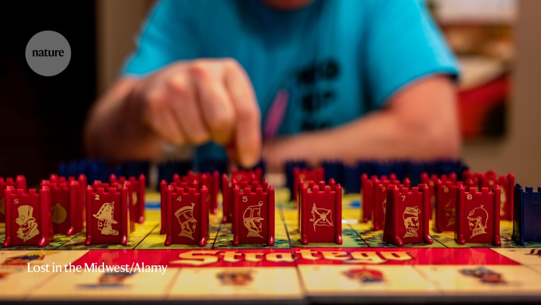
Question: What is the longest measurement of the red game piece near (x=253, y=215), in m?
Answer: 0.031 metres

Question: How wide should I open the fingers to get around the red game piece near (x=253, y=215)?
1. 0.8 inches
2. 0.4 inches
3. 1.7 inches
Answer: 1.

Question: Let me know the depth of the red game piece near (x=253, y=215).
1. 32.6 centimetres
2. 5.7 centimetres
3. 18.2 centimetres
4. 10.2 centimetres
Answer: 1.

